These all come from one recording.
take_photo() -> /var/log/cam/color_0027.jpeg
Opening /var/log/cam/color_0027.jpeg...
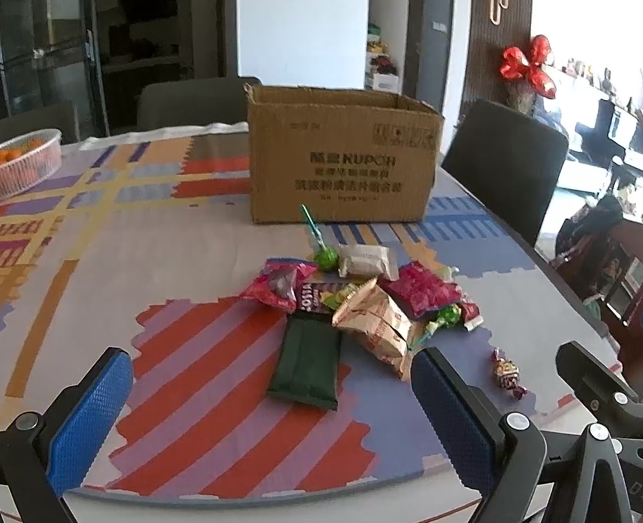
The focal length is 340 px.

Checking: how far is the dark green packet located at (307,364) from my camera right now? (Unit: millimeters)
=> approximately 254 millimeters
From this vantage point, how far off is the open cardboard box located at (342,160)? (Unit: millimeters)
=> approximately 380 millimeters
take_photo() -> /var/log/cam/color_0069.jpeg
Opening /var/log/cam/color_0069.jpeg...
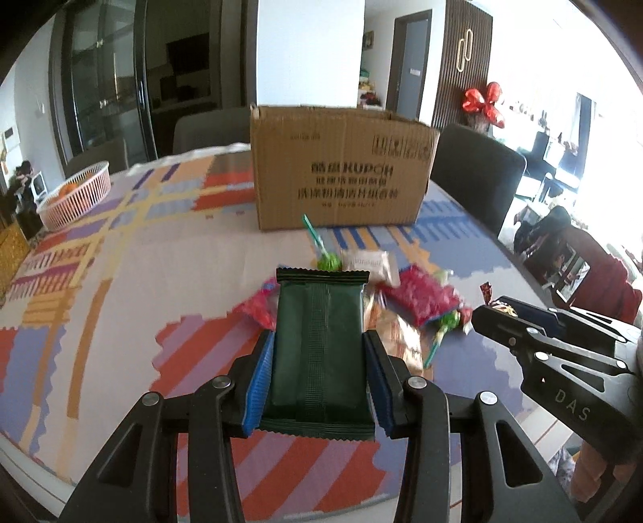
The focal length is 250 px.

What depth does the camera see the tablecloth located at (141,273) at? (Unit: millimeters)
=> approximately 263 millimeters
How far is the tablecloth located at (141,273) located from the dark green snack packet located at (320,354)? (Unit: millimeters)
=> approximately 282 millimeters
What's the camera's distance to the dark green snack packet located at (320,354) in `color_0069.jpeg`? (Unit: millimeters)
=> approximately 109 millimeters
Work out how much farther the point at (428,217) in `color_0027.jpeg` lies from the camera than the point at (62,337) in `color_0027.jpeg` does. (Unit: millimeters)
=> approximately 236 millimeters
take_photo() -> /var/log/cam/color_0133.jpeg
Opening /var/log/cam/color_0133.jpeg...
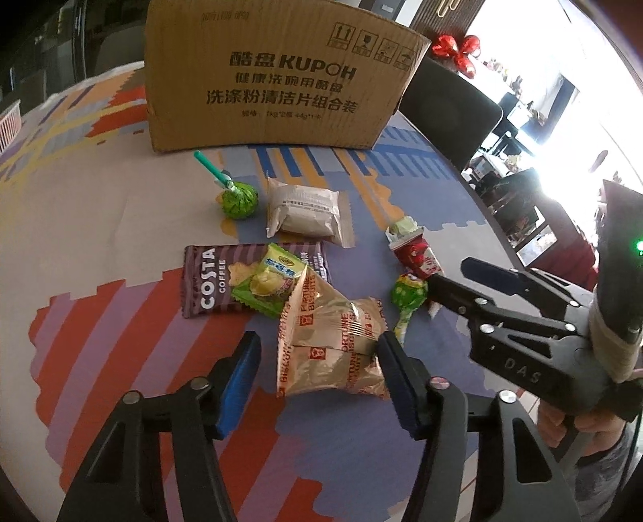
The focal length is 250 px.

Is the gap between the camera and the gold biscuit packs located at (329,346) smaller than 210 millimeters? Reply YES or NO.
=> YES
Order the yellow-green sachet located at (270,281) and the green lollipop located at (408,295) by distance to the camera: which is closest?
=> the yellow-green sachet
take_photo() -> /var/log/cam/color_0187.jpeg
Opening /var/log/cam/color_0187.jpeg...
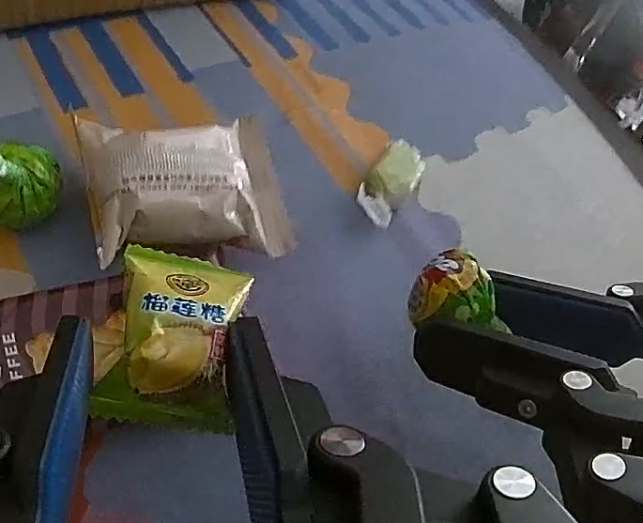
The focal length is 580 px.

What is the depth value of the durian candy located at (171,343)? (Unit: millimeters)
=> approximately 117 millimeters
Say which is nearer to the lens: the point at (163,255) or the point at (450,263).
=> the point at (163,255)
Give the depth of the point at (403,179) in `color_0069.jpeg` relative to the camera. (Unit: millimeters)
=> approximately 296 millimeters
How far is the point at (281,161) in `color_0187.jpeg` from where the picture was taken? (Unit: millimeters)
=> approximately 211 millimeters
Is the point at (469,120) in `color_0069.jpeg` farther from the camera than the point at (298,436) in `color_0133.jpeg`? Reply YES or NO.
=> YES
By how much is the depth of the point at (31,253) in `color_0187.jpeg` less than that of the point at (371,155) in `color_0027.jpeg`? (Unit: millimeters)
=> 224 millimeters
